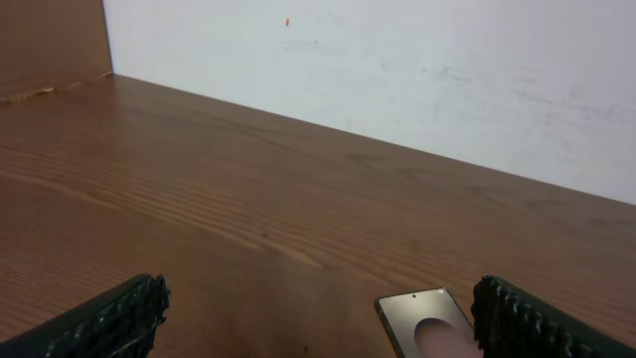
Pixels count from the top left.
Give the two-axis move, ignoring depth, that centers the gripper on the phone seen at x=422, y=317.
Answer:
Right by 90 mm; down by 159 mm.
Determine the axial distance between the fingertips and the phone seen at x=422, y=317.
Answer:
128 mm.
